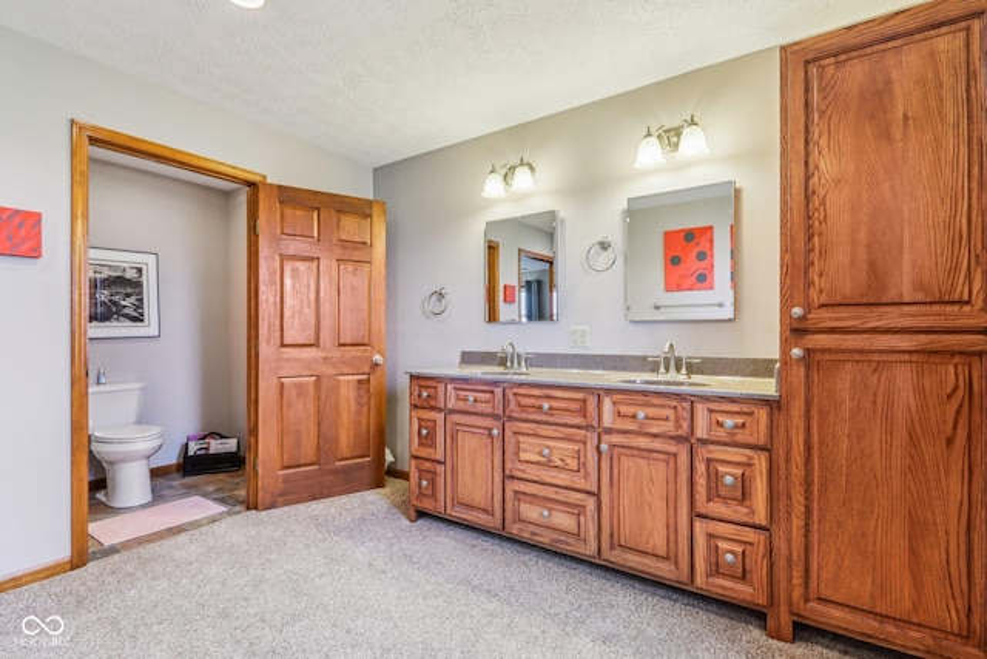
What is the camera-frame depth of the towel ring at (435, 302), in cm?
346.3
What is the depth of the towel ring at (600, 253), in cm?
271.7
